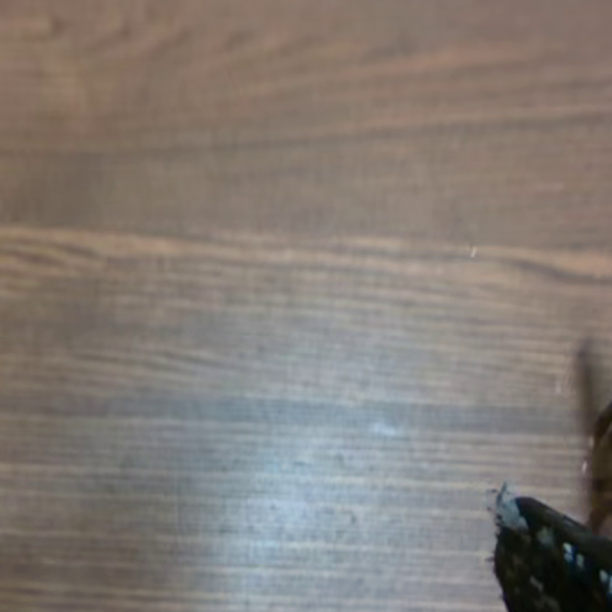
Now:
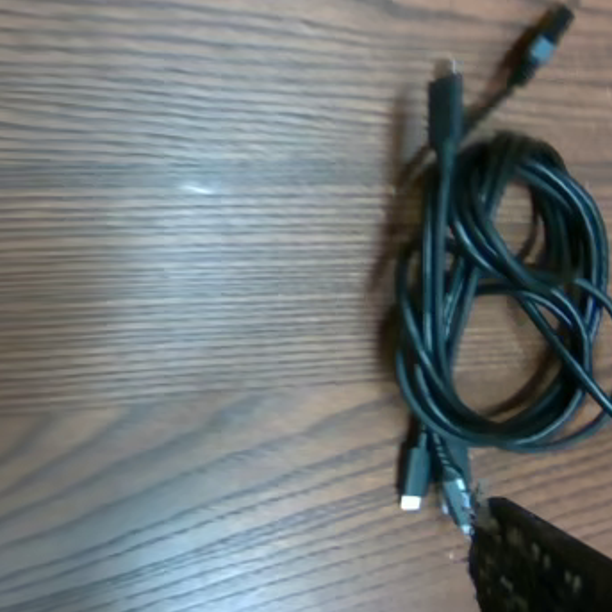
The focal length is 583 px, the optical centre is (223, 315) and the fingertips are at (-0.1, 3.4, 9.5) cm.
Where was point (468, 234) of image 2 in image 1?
out of view
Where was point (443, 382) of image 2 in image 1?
out of view
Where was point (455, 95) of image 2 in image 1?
out of view
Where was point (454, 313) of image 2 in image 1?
out of view
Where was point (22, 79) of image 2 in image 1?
[229, 326]
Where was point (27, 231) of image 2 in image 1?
[221, 462]
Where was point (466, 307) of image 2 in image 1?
out of view
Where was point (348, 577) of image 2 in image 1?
out of view
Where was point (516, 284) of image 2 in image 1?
out of view
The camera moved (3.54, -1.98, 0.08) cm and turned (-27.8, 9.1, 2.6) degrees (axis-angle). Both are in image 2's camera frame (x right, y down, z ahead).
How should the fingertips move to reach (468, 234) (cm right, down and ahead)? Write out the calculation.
Match in image 1: out of view, so can't triangulate
Depth by eye ~ 21.1 cm
Right of the camera = (x - centre x) * depth / focal length = (468 - 223) * 21.1 / 583 = 8.9 cm
Down from the camera = (y - centre y) * depth / focal length = (234 - 315) * 21.1 / 583 = -2.9 cm
Offset = (right, down, depth) - fingertips = (8.9, -2.9, 21.1) - (-0.1, 3.4, 9.5) = (9.0, -6.3, 11.6) cm
Between the fingers? no
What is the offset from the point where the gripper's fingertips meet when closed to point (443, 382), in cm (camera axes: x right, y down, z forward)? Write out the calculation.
Match in image 1: out of view, so can't triangulate
Depth by eye ~ 22.2 cm
Right of the camera = (x - centre x) * depth / focal length = (443 - 223) * 22.2 / 583 = 8.4 cm
Down from the camera = (y - centre y) * depth / focal length = (382 - 315) * 22.2 / 583 = 2.6 cm
Offset = (right, down, depth) - fingertips = (8.4, 2.6, 22.2) - (-0.1, 3.4, 9.5) = (8.5, -0.8, 12.7) cm
Between the fingers? no
